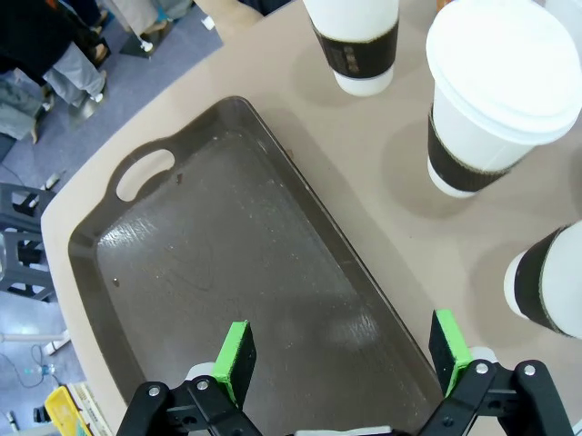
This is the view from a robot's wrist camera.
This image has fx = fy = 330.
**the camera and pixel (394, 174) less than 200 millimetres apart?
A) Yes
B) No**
B

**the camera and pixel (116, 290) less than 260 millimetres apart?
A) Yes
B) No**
B

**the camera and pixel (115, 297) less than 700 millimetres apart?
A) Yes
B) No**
A

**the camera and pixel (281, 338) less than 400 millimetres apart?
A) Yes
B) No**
A

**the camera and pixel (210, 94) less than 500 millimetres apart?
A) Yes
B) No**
A

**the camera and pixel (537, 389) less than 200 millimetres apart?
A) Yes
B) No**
A

